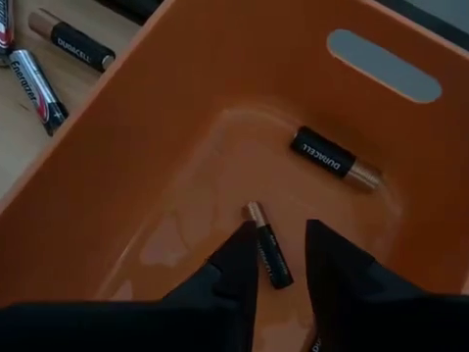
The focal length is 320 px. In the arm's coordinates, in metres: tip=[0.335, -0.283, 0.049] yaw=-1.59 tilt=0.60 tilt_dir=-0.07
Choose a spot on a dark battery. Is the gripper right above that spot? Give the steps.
Dark battery: at (269, 246)
Going straight down, the gripper lands at: (261, 238)
Offset right in the image: about 0.004 m
Offset up in the image: about -0.004 m
Image right, in the arm's axes = (cos(yaw), sin(yaw)) = (cos(-1.59), sin(-1.59)) = (-0.019, -1.000)
Image up, in the arm's axes = (-sin(yaw), cos(yaw)) = (1.000, -0.019)
Move = offset right * image right + offset up * image up = 0.004 * (-0.019, -1.000) + (-0.004) * (1.000, -0.019) = (-0.004, -0.004) m
Goal = tip + move = (0.335, -0.283) + (-0.004, -0.004) = (0.331, -0.287) m
Distance to move = sqrt((-0.004)^2 + (-0.004)^2) = 0.006 m
Lined up (within 0.02 m)? 0.006 < 0.02, so yes
